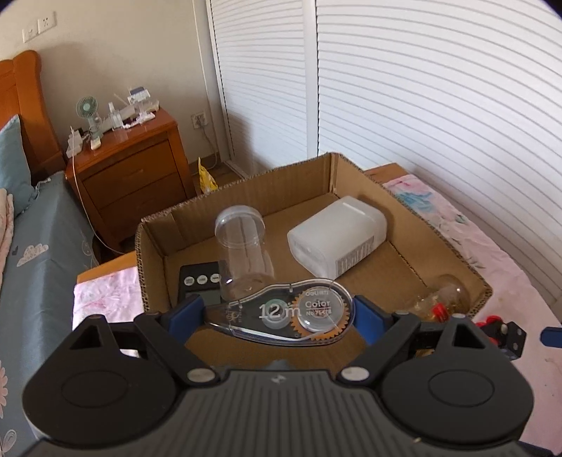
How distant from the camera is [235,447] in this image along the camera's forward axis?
1.49 inches

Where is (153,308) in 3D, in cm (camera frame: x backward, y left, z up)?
(-18.8, 10.1, -5.8)

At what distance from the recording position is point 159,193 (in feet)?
3.259

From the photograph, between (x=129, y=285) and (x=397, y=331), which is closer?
(x=397, y=331)

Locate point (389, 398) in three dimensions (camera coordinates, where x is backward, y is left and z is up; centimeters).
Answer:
(-5.0, -2.7, -3.9)

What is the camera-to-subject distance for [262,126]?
1.021 meters

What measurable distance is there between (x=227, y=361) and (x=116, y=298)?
0.555 ft

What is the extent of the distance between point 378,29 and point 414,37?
0.280 ft

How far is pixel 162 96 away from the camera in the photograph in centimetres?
107.4

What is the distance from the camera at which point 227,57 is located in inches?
37.90

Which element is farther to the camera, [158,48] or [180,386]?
[158,48]

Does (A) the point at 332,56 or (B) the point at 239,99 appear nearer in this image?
(A) the point at 332,56

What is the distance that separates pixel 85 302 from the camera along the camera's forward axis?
0.861 feet

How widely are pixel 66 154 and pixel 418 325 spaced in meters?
1.189

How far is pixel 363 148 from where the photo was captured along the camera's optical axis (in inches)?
23.38

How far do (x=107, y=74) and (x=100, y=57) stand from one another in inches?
3.96

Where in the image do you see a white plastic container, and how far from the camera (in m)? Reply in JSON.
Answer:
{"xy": [337, 239], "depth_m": 0.231}

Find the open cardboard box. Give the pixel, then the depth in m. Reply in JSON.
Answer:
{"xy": [354, 172], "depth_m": 0.292}

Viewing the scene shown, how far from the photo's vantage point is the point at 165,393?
0.051 metres

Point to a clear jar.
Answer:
[242, 242]
